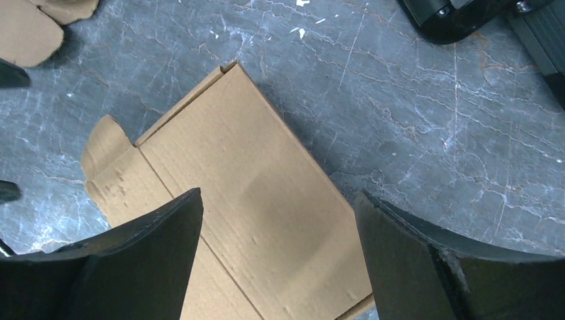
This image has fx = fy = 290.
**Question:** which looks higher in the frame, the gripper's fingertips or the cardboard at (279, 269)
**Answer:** the gripper's fingertips

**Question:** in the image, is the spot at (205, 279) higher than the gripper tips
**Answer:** no

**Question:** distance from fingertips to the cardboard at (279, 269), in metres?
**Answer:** 0.065

